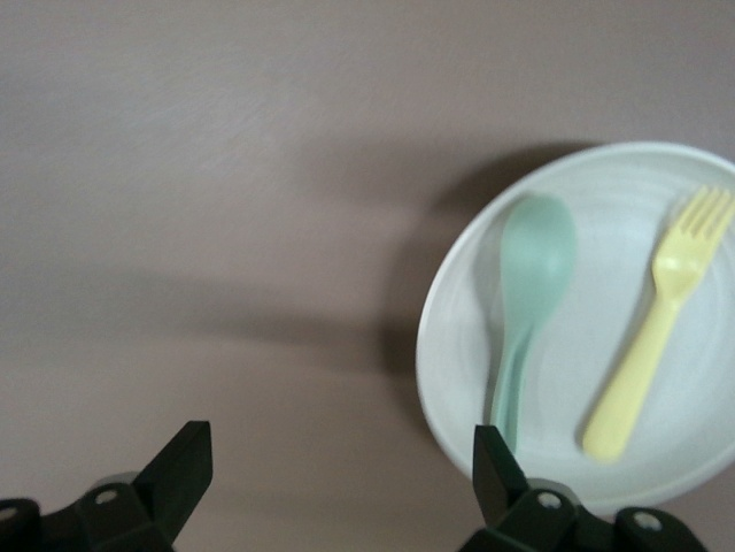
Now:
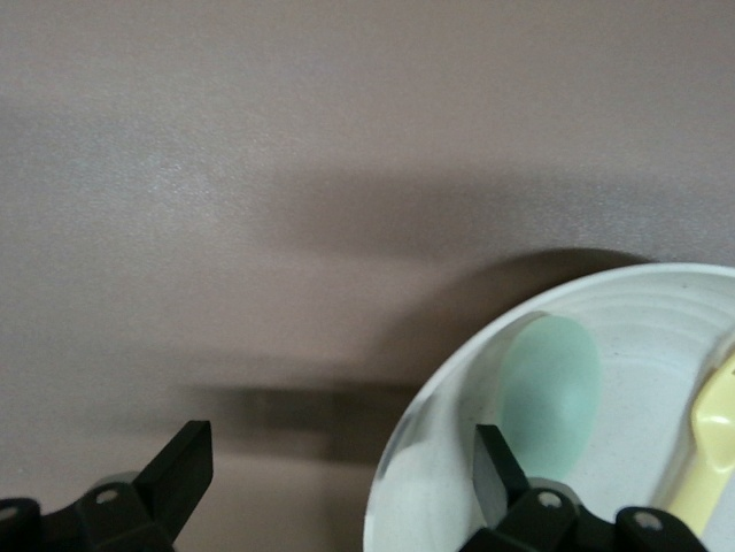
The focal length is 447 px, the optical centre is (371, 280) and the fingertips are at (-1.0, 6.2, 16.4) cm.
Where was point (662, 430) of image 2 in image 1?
[629, 282]
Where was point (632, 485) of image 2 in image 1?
[607, 328]
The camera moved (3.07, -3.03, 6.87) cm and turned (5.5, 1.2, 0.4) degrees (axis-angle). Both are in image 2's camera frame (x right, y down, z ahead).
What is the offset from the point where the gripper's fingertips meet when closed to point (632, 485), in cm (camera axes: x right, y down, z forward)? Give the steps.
In image 1: (607, 328)
Lens distortion: small
With the camera's turn undone = (607, 328) rotated by (-5.5, -1.2, -0.4) degrees = (599, 370)
Disparity in y = 370 − 485 = -115 px
Pixels from centre = 370 − 280 = 90 px
Depth = (focal length × move down − pixels from centre × move ahead) ÷ disparity = (447 × (-3.03) − 90 × 6.87) ÷ (-115) = (-1354.41 − 618.3) ÷ (-115) = -1972.71 ÷ (-115) = 17.2 cm
Right of the camera = (x − centre x) × depth ÷ focal length = (632 − 371) × 17.2 ÷ 447 = 10.0 cm
Down from the camera = (y − centre y) × depth ÷ focal length = (485 − 280) × 17.2 ÷ 447 = 7.9 cm
From the fingertips = (right, down, depth) − fingertips = (10.0, 7.9, 17.2) − (-1.0, 6.2, 16.4) = (11.0, 1.7, 0.8) cm
If I closed now, would that point be between the fingertips? no
